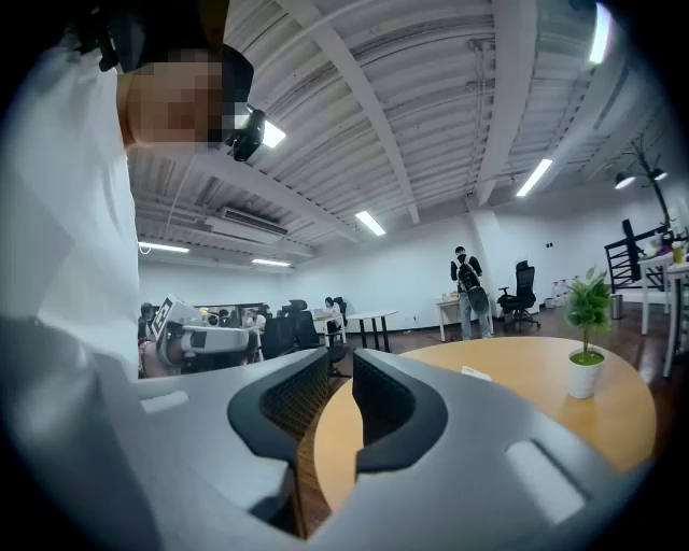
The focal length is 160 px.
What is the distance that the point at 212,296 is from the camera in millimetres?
4159

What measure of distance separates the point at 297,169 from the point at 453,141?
2458 mm

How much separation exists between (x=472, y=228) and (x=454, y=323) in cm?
237.4

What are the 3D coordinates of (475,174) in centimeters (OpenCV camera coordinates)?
(277.5, -201.3, 254.5)

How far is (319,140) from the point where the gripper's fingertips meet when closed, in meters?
2.390

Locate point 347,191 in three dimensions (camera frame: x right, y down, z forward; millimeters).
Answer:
(81, -1523, 2913)

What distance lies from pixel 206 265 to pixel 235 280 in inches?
49.46

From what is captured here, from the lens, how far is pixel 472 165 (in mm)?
2248

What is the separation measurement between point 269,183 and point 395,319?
4.111m

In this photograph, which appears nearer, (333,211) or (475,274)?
(475,274)

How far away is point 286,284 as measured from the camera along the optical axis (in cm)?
610.8

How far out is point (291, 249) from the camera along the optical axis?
4764 millimetres

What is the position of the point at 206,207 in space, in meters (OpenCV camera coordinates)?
(-2.511, -1.169, 2.346)

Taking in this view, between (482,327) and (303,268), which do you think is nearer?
(482,327)

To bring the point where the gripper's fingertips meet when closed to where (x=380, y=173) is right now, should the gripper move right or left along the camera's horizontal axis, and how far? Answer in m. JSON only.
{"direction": "right", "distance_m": 0.659}

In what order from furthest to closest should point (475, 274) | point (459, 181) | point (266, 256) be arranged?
point (266, 256)
point (459, 181)
point (475, 274)

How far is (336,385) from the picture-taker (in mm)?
1892

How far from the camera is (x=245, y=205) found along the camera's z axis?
2.705 metres

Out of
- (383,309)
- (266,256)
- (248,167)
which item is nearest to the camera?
(248,167)

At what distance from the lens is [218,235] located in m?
2.901

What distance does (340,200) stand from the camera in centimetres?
319.3

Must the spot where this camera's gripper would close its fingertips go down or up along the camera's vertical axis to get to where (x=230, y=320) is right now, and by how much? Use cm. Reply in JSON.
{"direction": "down", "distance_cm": 104.3}

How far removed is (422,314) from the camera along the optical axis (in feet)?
12.394

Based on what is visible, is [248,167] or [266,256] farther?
[266,256]

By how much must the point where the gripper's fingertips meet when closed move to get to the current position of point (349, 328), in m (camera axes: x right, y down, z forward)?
(0.194, 1.651, 4.487)

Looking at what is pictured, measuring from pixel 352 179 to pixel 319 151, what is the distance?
84.6 centimetres

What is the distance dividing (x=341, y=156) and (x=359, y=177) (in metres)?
0.564
